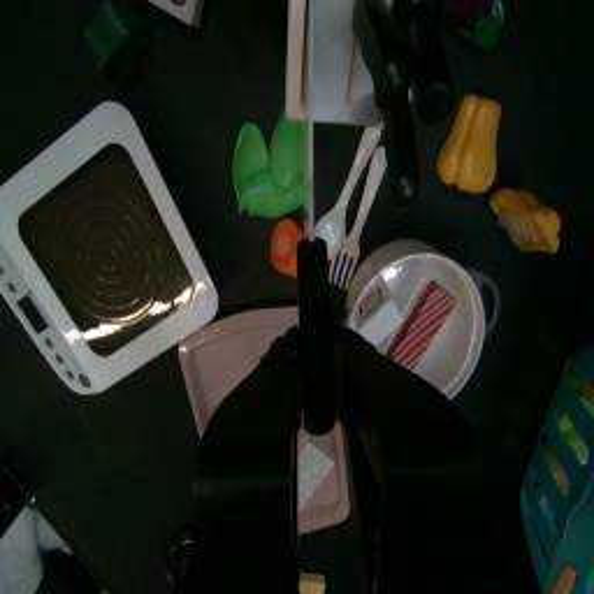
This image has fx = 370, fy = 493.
**Give the 3D distance separating the orange carrot seen at 284,244 and the pink tray seen at 233,372. Round it. Don't use digits.**
Five inches.

**Measure the straight-line distance from point 374,263 to point 24,506. Round it. Don't use digits.**
Eighteen inches.

**what is distance of the orange carrot seen at 284,244 to the camera
Round it. Don't use digits.**
Thirteen inches.

**Where along the depth axis is point 212,481, counting from the camera? Round it. Don't use digits.**
Three inches.

**Point 374,263 and the pink tray seen at 233,372: which of them is farther from the lens?**
The pink tray seen at 233,372.

**how far away is point 558,156 from the camera in this shot
Round it. Don't use digits.**
Thirteen inches.

**Need depth of point 22,263 from the camera. Round it. Don't use digits.**
Twelve inches.

